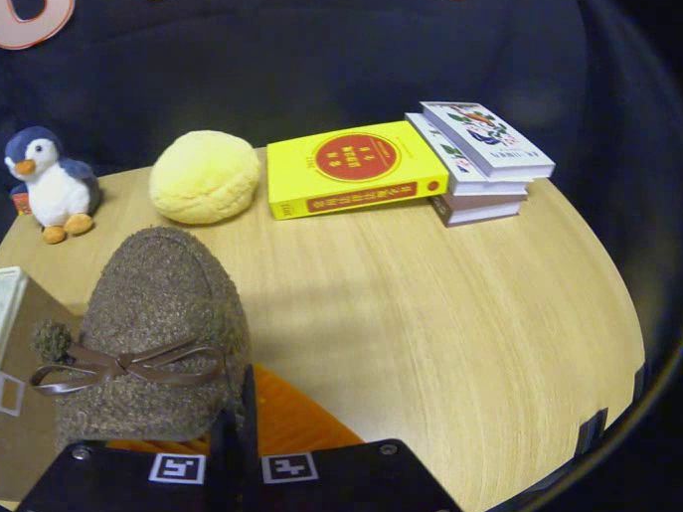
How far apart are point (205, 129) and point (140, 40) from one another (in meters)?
0.26

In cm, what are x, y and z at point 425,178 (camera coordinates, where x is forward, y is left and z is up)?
(45.0, -12.5, 12.2)

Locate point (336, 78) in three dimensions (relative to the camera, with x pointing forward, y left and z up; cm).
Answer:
(55.0, -1.7, 38.9)

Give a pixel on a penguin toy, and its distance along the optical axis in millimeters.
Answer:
(51, 182), 353 millimeters

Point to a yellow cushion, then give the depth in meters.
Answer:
(204, 177), 0.390 meters

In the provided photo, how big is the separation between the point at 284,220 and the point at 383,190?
0.498ft

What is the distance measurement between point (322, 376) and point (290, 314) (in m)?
0.09

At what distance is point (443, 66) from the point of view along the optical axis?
560 millimetres

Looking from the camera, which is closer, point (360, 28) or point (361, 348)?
point (361, 348)

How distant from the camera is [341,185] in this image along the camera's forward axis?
453 millimetres

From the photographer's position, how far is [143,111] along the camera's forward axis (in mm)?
521

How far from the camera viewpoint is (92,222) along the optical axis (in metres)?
0.43

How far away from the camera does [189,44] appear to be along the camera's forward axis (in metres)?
0.43

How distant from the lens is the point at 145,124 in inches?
21.58

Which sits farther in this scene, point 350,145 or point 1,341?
point 350,145

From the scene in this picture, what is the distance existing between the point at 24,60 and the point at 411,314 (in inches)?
36.17

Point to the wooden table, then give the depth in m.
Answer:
[435,332], 0.360 m

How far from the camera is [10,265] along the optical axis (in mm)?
352

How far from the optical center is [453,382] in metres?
0.32
